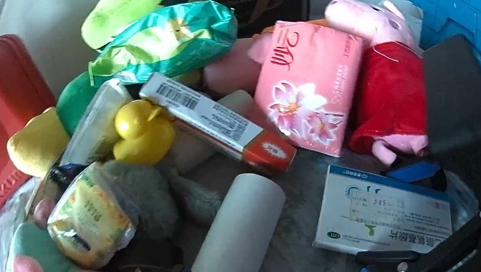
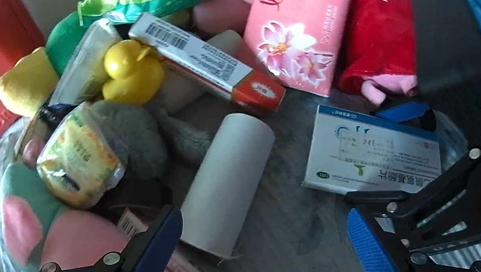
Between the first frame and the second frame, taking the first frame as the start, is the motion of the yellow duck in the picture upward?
yes

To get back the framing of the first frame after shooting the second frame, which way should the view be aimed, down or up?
up

